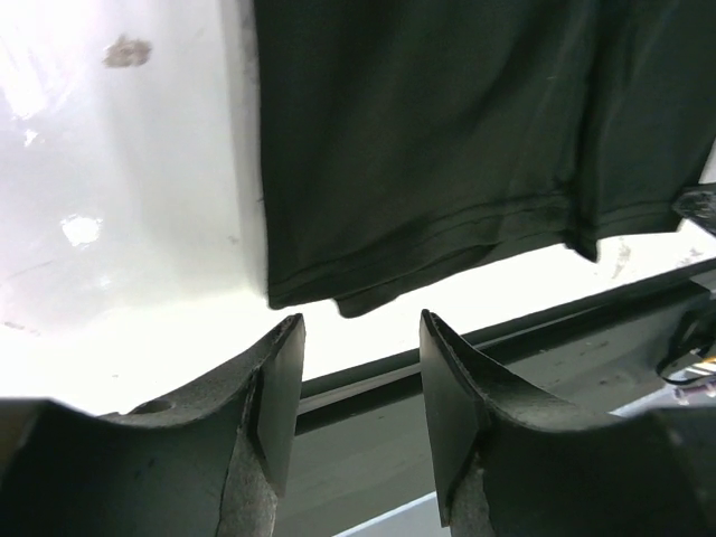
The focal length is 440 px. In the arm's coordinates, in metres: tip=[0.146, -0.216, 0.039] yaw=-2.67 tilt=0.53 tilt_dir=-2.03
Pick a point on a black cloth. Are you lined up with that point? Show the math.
Black cloth: pixel (443, 139)
Spot straight below the gripper: (332, 287)
Offset right in the picture ~ 0.045 m
Offset up in the picture ~ 0.050 m
Picture right, in the arm's axes = (cos(yaw), sin(yaw)) = (cos(-2.67), sin(-2.67)) = (-0.891, -0.454)
Picture up, in the arm's axes = (-sin(yaw), cos(yaw)) = (0.454, -0.891)
Move = offset right * picture right + offset up * picture up = 0.045 * (-0.891, -0.454) + 0.050 * (0.454, -0.891) = (-0.017, -0.065) m
Target = tip + move = (0.146, -0.216) + (-0.017, -0.065) = (0.129, -0.281) m
Length of the move = sqrt((-0.017)**2 + (-0.065)**2) = 0.067 m
Lined up (within 0.02 m)? 0.067 >= 0.02, so no
